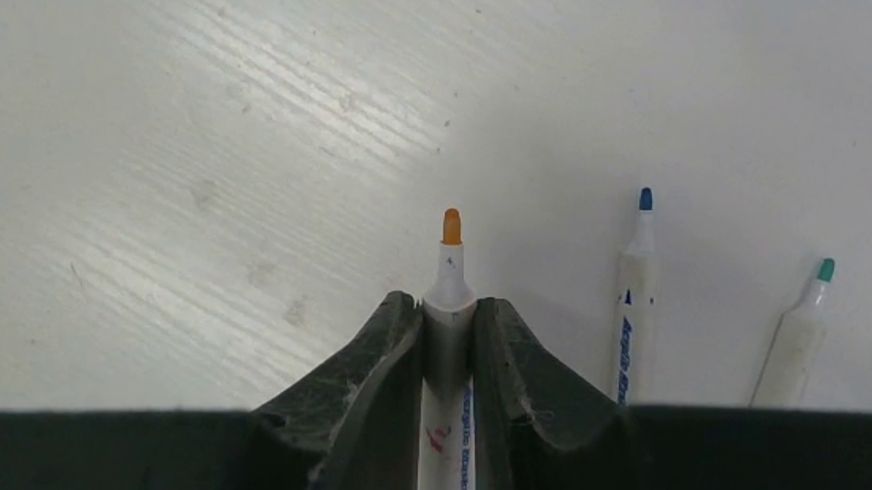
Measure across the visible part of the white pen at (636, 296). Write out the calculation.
Actual span: about 1.2 cm
Endpoints: (615, 294), (655, 298)
Span in the image = sqrt((655 - 615)^2 + (298 - 294)^2) = 40 px
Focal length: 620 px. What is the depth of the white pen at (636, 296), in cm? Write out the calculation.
Depth = focal length * actual span / span in the image = 620 * 1.2 / 40 = 18.6 cm
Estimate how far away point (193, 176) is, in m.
0.190
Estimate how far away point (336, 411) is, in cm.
7.7
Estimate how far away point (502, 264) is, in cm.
19.4
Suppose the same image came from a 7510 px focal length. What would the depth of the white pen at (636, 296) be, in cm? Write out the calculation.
Depth = focal length * actual span / span in the image = 7510 * 1.2 / 40 = 225.3 cm
